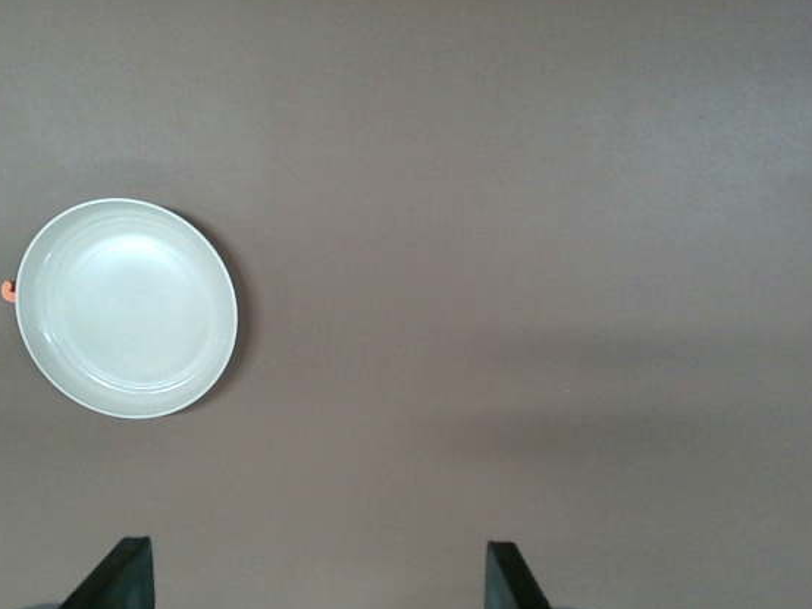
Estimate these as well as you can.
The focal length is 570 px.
To line up with the beige plate @ x=125, y=307, the gripper must shift left.
The distance between the camera and the beige plate @ x=125, y=307 comes out to 52 centimetres.
